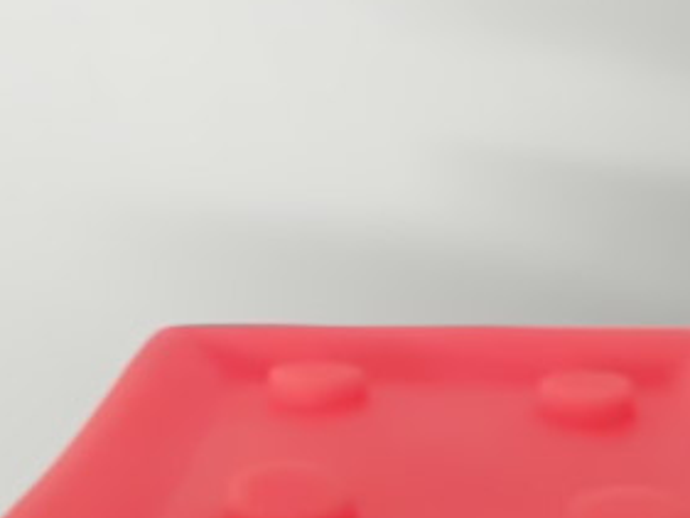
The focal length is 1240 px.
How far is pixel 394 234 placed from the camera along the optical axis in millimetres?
255

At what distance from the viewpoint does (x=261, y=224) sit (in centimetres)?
25.7

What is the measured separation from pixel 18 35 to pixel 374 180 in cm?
7.4

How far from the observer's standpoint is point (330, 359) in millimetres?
99

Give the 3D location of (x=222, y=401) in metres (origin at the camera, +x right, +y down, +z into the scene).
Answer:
(-0.009, 0.011, 0.095)

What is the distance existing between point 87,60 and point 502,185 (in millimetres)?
85

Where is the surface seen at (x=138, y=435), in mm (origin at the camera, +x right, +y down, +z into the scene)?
(-14, 12, 87)

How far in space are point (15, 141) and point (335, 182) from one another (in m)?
0.064

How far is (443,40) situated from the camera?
0.808 feet

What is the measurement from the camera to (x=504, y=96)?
0.811ft

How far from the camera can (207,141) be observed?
255 millimetres

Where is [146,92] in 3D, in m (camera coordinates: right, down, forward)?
(-0.039, -0.032, 0.254)

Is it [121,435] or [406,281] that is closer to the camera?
[121,435]

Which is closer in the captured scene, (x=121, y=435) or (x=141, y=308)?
(x=121, y=435)

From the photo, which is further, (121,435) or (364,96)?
(364,96)

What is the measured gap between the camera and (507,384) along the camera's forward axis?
0.098 metres

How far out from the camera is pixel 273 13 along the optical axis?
0.815 ft

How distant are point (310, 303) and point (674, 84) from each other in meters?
0.085

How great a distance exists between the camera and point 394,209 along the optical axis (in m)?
0.254

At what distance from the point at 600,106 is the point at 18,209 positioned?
0.119m
